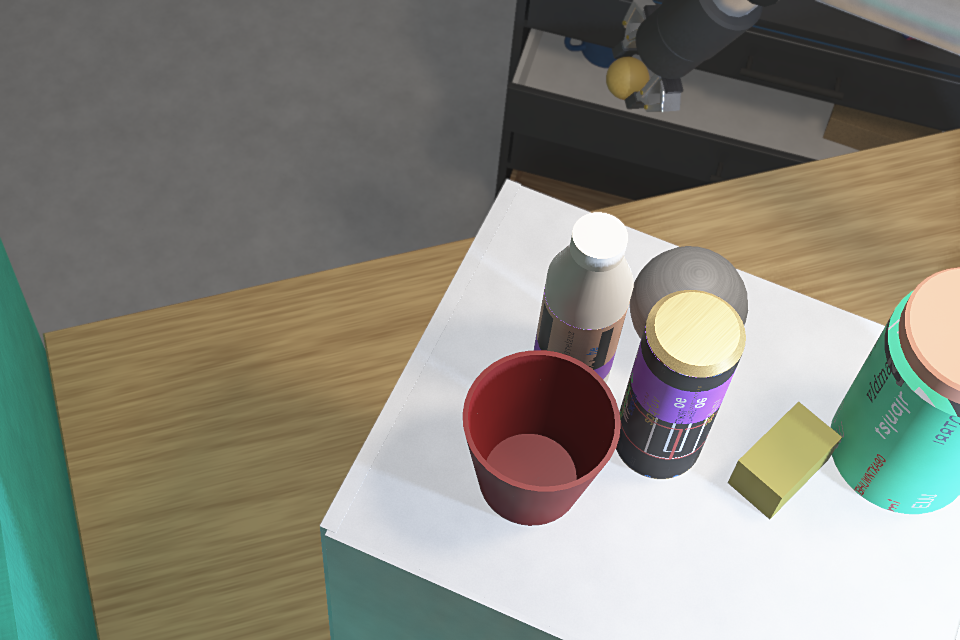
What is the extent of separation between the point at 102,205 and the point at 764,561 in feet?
6.187

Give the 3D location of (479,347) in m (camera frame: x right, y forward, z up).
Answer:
(0.000, 0.902, -0.017)

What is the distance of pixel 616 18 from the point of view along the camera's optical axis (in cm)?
207.5

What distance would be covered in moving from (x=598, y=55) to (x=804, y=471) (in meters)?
1.482

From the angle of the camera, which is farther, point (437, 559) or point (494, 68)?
point (494, 68)

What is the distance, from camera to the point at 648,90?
1.386 m

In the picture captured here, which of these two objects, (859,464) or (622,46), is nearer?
(859,464)

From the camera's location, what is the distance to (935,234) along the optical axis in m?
1.475

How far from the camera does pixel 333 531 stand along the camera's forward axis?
2.734ft

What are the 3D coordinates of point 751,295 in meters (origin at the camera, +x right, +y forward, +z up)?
(0.174, 0.934, 0.016)

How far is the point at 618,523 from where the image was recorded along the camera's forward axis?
846mm

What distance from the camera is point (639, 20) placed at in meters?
1.408

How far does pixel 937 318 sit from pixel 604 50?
151.9 centimetres

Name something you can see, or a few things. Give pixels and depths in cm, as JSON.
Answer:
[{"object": "ball", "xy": [626, 77], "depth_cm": 141.5}, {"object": "bottle", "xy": [587, 294], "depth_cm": 79.3}]

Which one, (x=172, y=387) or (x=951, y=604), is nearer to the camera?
(x=951, y=604)

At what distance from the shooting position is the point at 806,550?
33.24 inches

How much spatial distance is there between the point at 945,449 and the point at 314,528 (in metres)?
0.640

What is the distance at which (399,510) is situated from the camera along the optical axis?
84.3 cm
